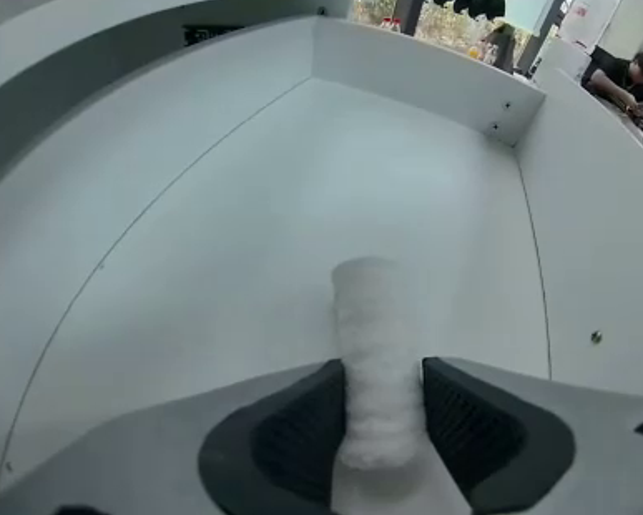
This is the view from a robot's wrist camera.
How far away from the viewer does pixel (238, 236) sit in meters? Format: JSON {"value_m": 0.159}
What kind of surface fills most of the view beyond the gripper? The smooth white inside of a box or drawer
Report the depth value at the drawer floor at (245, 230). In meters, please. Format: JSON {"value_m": 0.161}
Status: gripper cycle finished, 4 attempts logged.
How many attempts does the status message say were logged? 4 attempts
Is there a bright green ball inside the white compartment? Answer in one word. No
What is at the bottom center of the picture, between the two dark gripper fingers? A white fuzzy roll
